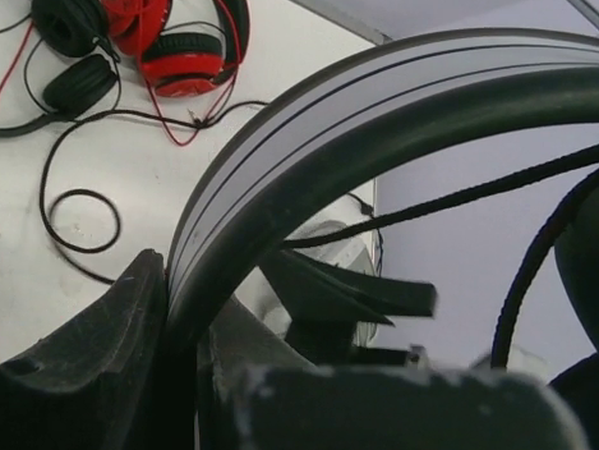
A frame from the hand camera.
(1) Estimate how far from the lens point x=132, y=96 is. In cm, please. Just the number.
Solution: 56.1
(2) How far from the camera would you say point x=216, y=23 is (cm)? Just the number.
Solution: 64.3
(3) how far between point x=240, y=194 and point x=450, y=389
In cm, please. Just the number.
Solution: 6.5
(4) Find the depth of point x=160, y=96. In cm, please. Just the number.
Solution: 58.8
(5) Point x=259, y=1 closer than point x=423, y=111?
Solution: Nope
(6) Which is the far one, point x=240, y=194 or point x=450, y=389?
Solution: point x=240, y=194
